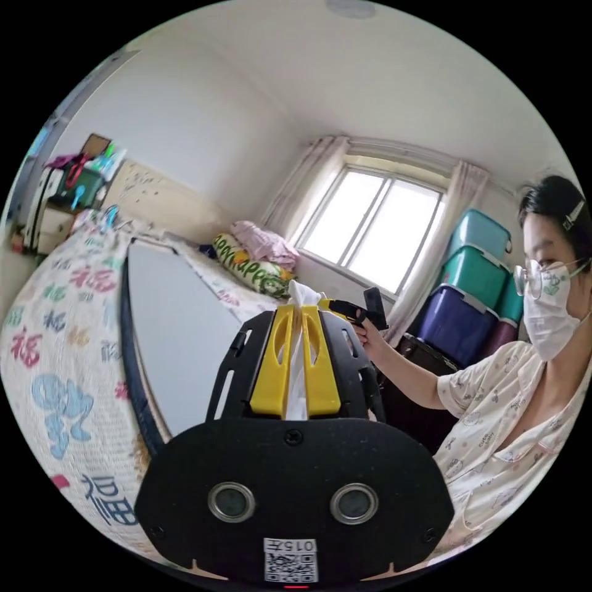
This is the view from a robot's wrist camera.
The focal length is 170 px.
- Estimate depth: point 423,261.
- 1.85 meters or so.
- how far away is point 208,230 from point 393,201
- About 3.65 meters apart.
- point 439,227 vs point 437,341, which is further away
- Point 439,227 is the more distant one.
- how far between point 353,261 and point 423,261
- Estimated: 1.32 meters.
